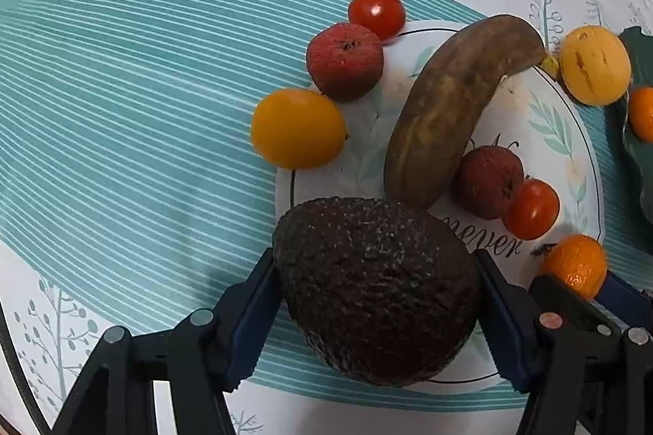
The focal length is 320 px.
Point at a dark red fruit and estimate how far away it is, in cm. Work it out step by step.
Pixel: (346, 54)
Edges: (314, 82), (379, 39)
Span in the image = sqrt((379 - 314)**2 + (82 - 39)**2) = 78 px
Physical span ~ 3.2 cm
Depth = focal length * physical span / span in the image = 320 * 3.2 / 78 = 13.1 cm
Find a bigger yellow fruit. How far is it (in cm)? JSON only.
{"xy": [594, 57], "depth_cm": 15.1}
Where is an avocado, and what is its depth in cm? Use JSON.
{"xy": [381, 287], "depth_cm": 7.8}
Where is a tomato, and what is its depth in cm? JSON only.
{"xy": [375, 9], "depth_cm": 13.7}
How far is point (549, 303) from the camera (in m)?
0.13
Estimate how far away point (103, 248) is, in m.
0.10
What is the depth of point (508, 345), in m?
0.07
